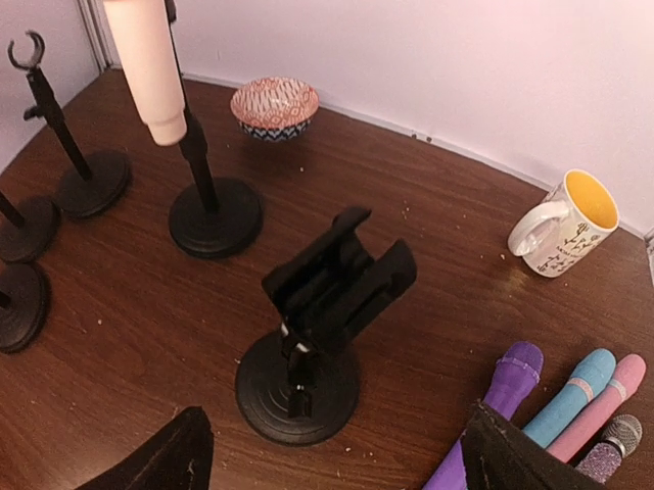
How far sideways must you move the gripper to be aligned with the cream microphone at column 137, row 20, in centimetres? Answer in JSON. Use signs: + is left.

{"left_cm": 10}

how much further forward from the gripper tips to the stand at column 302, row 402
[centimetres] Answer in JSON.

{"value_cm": 6}

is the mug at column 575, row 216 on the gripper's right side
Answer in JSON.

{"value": true}

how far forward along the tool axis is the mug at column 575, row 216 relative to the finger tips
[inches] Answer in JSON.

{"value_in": 9}

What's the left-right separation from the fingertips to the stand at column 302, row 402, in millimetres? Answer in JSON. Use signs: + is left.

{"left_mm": 17}

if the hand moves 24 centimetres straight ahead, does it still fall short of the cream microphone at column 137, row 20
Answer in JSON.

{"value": false}

